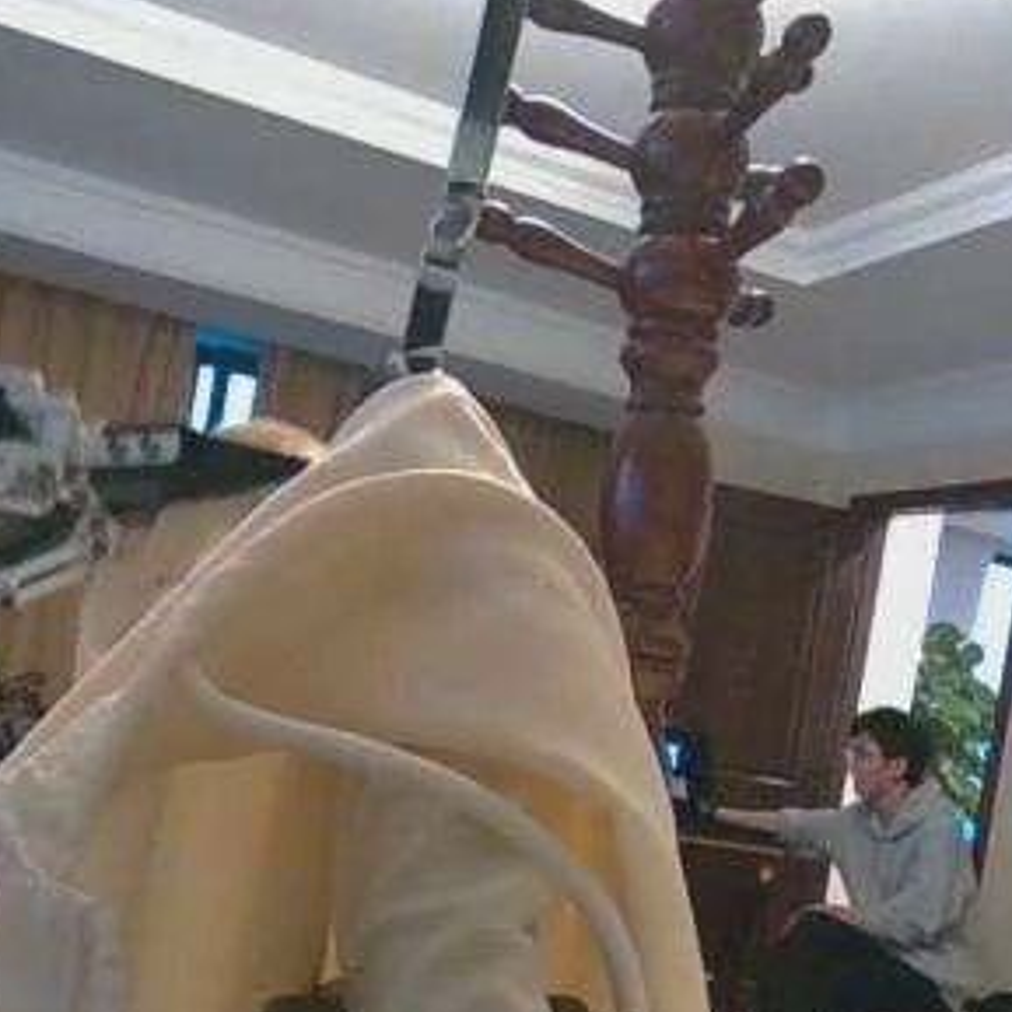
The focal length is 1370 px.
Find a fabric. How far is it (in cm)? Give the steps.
Location: (905, 859)
Opposite edges: (855, 921), (962, 826)
Span in the image = √((962 - 855)² + (921 - 826)²) = 143 px
True span ≈ 39.6 cm
Distance from the camera = focal length × true span / span in the image = 1370 × 39.6 / 143 = 379.4 cm
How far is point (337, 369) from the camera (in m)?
5.438
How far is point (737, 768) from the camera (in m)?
5.177
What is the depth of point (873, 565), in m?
5.263
